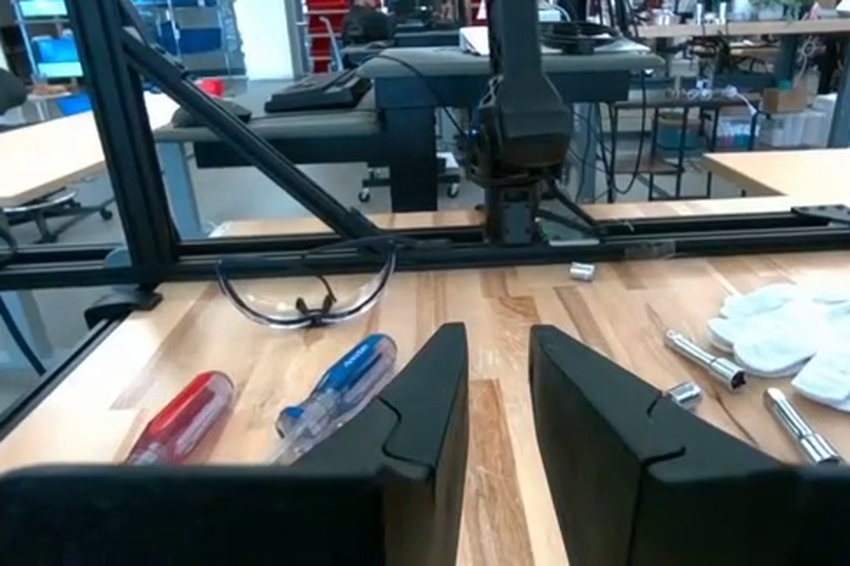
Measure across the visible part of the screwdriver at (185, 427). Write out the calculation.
Actual size ≈ 2.9 cm
Edge pixels: (164, 407), (199, 441)
Apparent size = √((199 − 164)² + (441 − 407)²) = 49 px
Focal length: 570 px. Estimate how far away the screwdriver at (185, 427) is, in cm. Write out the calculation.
Distance = focal length × actual size ÷ apparent size = 570 × 2.9 ÷ 49 = 33.7 cm
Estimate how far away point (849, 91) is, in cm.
247.3
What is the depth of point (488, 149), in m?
0.536
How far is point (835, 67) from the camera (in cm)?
271.8
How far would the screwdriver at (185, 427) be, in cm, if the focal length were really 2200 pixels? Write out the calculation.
Distance = focal length × actual size ÷ apparent size = 2200 × 2.9 ÷ 49 = 130.2 cm
